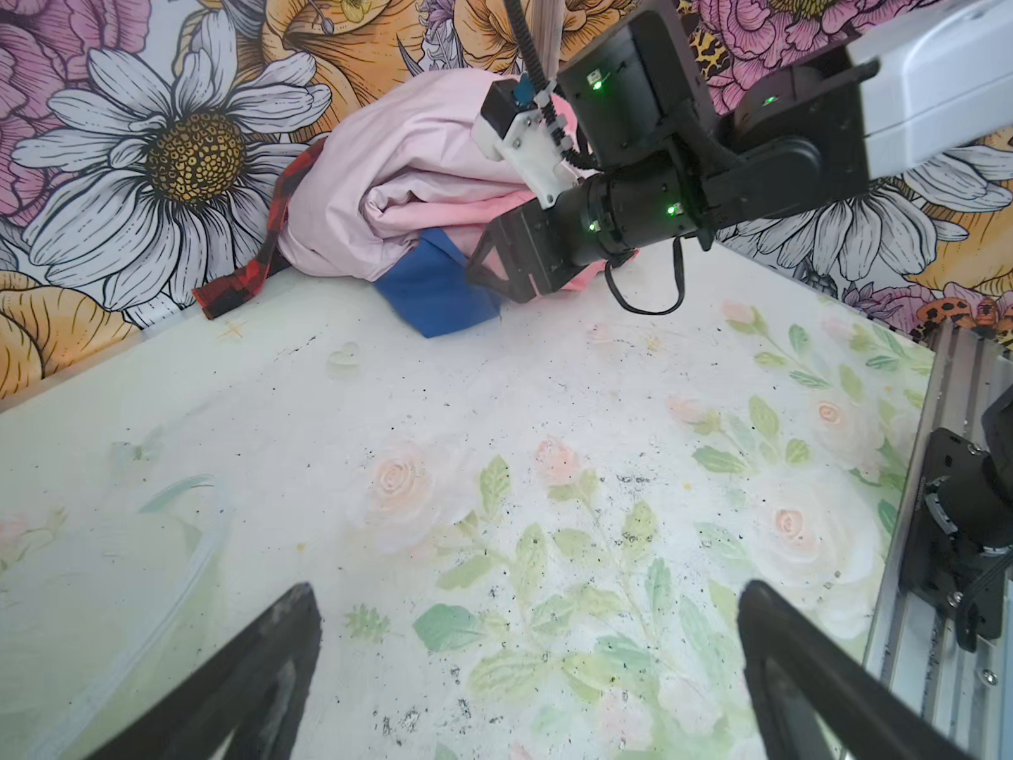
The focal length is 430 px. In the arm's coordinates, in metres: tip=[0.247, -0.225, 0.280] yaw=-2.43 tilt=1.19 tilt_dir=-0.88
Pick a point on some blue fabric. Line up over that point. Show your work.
Blue fabric: at (426, 289)
Where the gripper would land: (505, 720)
Error right in the picture: about -0.103 m
Error up in the picture: about 0.360 m
Picture right, in the arm's axes = (cos(yaw), sin(yaw)) = (cos(-2.43), sin(-2.43)) = (-0.757, -0.653)
Picture up, in the arm's axes = (-sin(yaw), cos(yaw)) = (0.653, -0.757)
Move = error right * picture right + error up * picture up = -0.103 * (-0.757, -0.653) + 0.360 * (0.653, -0.757) = (0.313, -0.205) m
Goal = tip + move = (0.247, -0.225) + (0.313, -0.205) = (0.560, -0.430) m
Distance to move = sqrt(0.313^2 + (-0.205)^2) = 0.374 m
Lined up before the move (within 0.02 m)? 0.374 >= 0.02, so no
